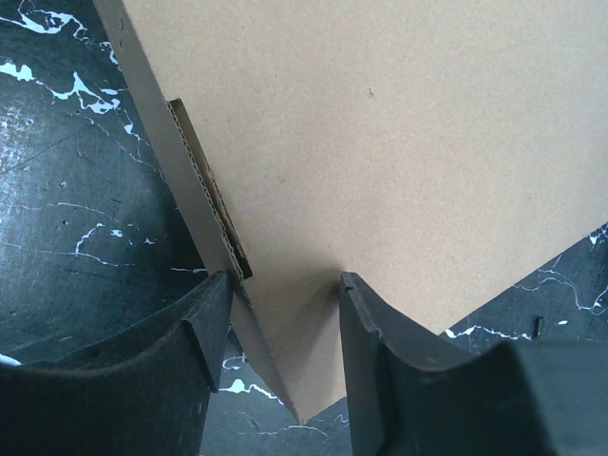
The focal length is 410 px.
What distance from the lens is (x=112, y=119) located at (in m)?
0.171

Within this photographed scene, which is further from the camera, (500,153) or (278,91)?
(500,153)

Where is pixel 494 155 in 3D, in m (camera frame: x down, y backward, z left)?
(-0.031, -0.174, -0.081)

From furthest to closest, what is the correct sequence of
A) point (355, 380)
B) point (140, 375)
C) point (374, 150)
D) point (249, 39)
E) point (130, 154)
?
point (130, 154) → point (374, 150) → point (249, 39) → point (355, 380) → point (140, 375)

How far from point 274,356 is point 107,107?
0.397 ft

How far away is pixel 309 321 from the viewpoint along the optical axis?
0.147m

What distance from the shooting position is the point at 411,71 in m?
0.154

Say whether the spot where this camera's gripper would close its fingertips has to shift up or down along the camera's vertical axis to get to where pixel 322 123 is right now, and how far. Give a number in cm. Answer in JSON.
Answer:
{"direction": "up", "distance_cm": 5.5}

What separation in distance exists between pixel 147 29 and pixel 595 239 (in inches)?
13.19

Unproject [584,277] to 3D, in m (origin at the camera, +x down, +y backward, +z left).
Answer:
(0.038, -0.309, -0.213)

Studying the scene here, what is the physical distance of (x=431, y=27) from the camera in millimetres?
156

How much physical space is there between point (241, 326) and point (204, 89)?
0.095 metres

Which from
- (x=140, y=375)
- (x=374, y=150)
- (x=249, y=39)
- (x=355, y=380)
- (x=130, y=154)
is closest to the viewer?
(x=140, y=375)

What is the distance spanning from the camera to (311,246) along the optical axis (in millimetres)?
144

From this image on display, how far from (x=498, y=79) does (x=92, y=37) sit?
0.167 meters

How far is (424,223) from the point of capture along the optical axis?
0.533 feet

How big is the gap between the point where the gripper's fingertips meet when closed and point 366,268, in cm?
3.1

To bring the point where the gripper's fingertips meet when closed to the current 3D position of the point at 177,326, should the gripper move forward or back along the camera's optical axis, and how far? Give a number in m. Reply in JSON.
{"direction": "back", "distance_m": 0.057}

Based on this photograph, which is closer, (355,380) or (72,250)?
(355,380)

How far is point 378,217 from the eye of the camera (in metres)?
0.154

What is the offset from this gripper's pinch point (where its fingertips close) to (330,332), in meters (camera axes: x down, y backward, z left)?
(0.019, -0.002, -0.017)

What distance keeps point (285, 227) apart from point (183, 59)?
0.198 ft

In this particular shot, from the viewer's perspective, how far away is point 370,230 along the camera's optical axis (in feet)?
0.501

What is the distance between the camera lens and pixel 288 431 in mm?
216

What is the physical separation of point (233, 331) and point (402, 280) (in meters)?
0.087

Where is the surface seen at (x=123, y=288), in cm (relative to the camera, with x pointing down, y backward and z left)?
(2.6, -17.8, 7.8)
